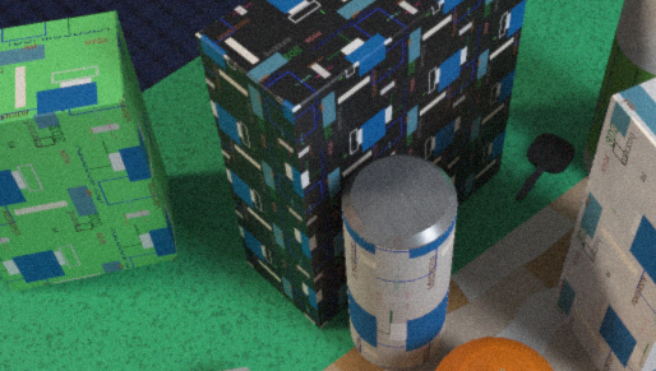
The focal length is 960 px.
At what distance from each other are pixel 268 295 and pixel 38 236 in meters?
0.131

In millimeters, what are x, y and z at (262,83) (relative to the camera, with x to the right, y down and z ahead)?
(-27, -43, 400)

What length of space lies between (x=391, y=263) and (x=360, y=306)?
0.058 metres

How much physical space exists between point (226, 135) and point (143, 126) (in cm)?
7.7

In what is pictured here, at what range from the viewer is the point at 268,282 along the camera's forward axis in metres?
0.567

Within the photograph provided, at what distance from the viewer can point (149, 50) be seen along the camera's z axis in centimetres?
174.3

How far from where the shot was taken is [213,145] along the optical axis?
0.629 meters

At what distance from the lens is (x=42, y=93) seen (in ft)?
1.534

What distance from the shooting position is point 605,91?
54.5 centimetres

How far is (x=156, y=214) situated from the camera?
54.0 centimetres

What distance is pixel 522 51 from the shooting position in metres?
0.666

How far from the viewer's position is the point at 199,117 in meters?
0.644

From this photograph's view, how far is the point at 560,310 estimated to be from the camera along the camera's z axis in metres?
0.541

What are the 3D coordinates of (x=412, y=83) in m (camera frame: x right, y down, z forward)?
(0.040, -0.048, 0.450)

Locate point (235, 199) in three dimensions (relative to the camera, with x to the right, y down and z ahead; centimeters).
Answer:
(-4.9, 0.7, 51.9)
